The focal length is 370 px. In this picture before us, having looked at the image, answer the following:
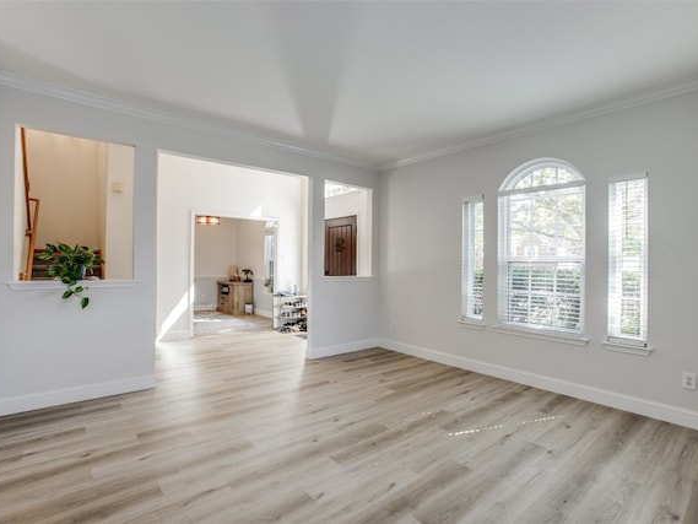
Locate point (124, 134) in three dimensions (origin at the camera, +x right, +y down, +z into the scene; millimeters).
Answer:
(-2109, -1201, 3584)

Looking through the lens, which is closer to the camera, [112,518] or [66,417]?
[112,518]

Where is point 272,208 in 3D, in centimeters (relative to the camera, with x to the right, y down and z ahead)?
(-149, -106, 742)

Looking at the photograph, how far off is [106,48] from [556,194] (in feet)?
13.2

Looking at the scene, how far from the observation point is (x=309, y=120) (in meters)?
3.87

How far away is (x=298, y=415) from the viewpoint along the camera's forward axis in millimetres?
3115

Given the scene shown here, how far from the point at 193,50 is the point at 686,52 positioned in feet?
11.1

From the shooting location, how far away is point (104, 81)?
3114mm

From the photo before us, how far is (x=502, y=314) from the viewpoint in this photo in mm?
4141

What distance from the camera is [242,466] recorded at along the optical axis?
7.67 feet

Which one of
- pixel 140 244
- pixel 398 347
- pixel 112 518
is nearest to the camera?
pixel 112 518

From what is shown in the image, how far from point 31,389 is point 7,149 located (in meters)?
1.98

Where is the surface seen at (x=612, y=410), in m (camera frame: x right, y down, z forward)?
(2.29, 1.29, 3.20)

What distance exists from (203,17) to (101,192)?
435cm

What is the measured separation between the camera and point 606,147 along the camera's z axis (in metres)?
3.35

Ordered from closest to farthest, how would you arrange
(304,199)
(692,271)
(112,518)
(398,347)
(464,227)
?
(112,518)
(692,271)
(464,227)
(398,347)
(304,199)

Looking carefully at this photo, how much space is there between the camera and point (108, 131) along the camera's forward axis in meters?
3.50

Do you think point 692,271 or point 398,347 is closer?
point 692,271

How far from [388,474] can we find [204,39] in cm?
302

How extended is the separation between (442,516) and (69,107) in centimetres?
418

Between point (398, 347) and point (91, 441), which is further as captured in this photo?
point (398, 347)

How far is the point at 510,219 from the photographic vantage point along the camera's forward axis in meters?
4.12

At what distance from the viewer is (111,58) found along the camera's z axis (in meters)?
2.76
